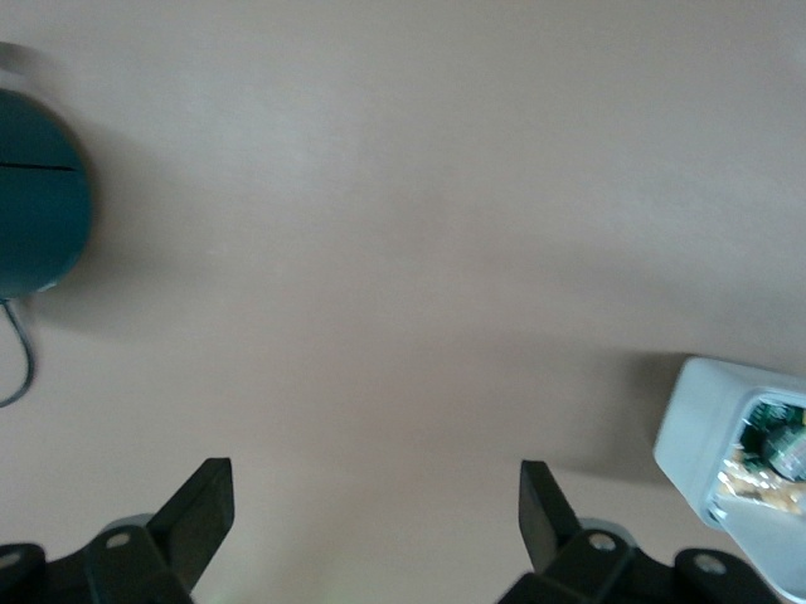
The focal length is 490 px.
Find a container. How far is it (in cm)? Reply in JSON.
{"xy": [38, 203], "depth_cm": 47.0}
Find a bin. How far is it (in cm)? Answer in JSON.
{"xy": [705, 429], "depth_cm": 48.7}
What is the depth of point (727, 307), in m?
0.54
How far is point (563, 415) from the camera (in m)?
0.58
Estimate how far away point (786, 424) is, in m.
0.46
